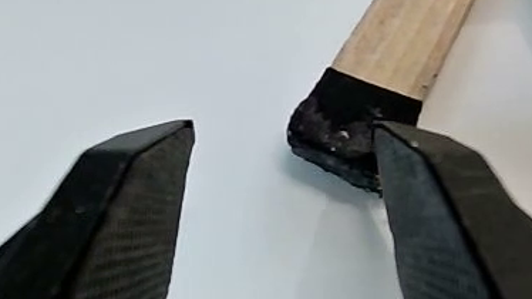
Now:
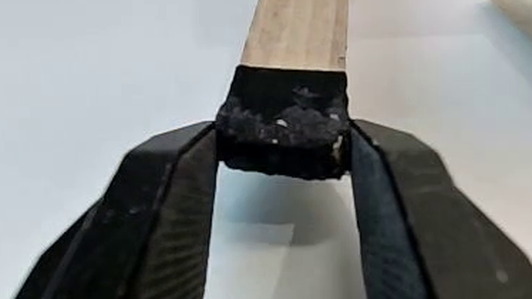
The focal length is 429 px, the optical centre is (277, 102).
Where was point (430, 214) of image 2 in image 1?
on the gripper
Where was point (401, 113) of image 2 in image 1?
out of view
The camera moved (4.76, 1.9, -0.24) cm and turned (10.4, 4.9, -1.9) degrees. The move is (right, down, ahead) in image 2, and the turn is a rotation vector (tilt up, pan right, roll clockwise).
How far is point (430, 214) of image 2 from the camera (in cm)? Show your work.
Match in image 1: it moves with the camera, so can't triangulate
Depth by eye ≈ 6.2 cm
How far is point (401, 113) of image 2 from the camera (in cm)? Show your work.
Match in image 1: out of view, so can't triangulate
Depth by eye ≈ 12.4 cm
